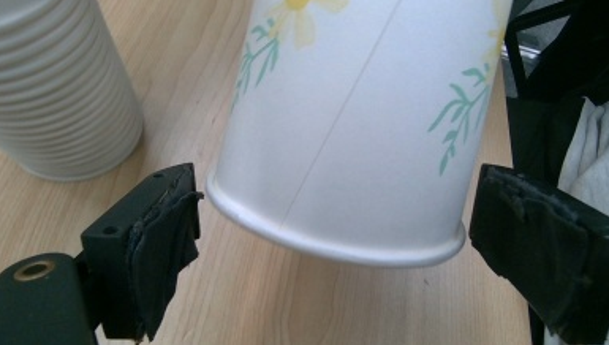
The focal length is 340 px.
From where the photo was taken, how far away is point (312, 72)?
0.252ft

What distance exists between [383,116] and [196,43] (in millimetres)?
208

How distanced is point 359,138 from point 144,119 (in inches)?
6.93

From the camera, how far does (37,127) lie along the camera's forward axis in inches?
5.70

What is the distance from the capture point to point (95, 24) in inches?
5.49

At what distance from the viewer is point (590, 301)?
0.068 m

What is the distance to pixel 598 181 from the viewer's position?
20.9cm

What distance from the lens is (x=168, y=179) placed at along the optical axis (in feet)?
0.281

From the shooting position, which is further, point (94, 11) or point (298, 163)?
point (94, 11)

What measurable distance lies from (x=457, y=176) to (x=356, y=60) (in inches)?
1.31

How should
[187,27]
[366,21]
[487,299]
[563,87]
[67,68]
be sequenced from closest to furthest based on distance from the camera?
[366,21] < [67,68] < [487,299] < [187,27] < [563,87]

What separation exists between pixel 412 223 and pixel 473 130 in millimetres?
27

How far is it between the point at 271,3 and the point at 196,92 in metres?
0.161

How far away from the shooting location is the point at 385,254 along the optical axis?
0.279 feet

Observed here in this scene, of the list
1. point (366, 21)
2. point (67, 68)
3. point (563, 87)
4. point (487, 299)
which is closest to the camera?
point (366, 21)

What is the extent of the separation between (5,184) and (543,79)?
47.7 cm

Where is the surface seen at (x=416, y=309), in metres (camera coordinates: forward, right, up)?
(0.189, 0.062, -0.076)

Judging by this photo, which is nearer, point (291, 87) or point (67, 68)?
point (291, 87)

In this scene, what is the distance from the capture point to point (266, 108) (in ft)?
0.272

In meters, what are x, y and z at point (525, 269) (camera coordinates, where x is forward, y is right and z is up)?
(0.082, 0.053, -0.023)

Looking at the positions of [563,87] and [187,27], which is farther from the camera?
[563,87]

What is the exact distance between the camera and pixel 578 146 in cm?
25.3

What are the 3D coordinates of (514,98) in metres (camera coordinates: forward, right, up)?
(0.322, 0.196, 0.069)
